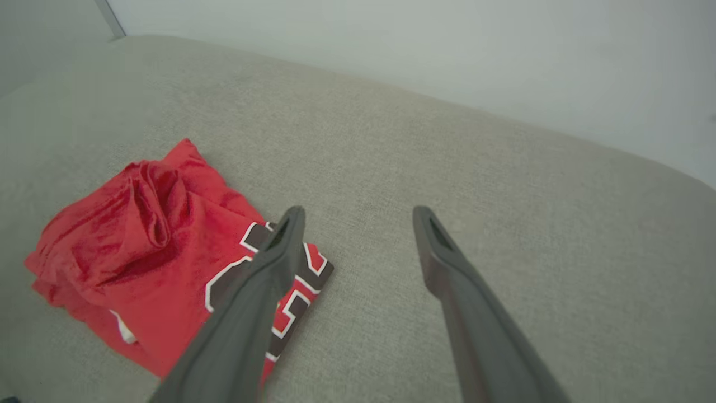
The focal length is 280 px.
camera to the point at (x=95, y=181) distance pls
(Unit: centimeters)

28.9 centimeters

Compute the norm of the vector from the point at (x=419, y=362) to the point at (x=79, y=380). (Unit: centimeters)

26.0 centimeters

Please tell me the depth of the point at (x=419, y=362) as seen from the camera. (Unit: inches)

7.7 inches

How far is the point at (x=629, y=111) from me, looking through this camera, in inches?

17.3 inches

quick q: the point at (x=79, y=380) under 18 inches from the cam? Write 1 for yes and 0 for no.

1

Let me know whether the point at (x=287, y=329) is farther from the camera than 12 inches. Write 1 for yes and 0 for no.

0

